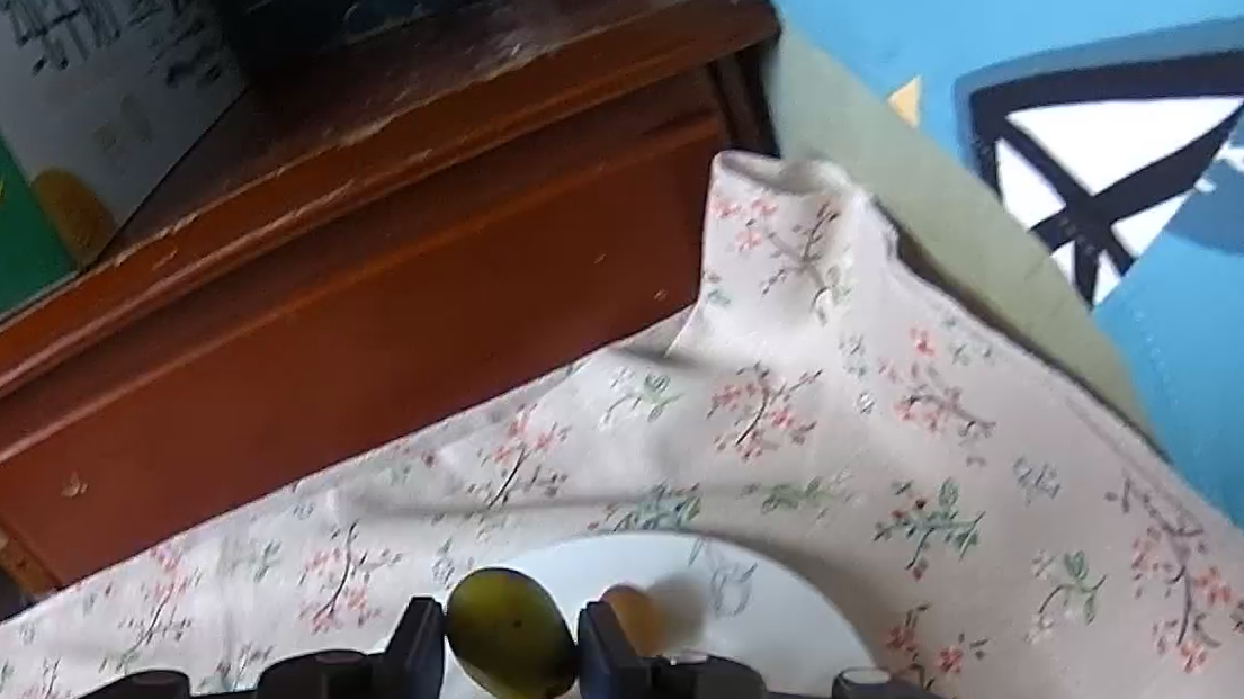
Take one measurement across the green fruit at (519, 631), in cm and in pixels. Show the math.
Actual size ≈ 1.9 cm
Edge pixels: (463, 666), (556, 609)
Apparent size = √((556 - 463)² + (666 - 609)²) = 109 px
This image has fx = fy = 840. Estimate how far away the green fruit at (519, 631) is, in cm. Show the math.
Depth = focal length × actual size / apparent size = 840 × 1.9 / 109 = 14.6 cm
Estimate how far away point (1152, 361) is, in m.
0.152
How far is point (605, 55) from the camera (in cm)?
31.1
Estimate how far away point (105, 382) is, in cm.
37.3
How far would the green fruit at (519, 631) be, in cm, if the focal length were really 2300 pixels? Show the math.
Depth = focal length × actual size / apparent size = 2300 × 1.9 / 109 = 40.1 cm
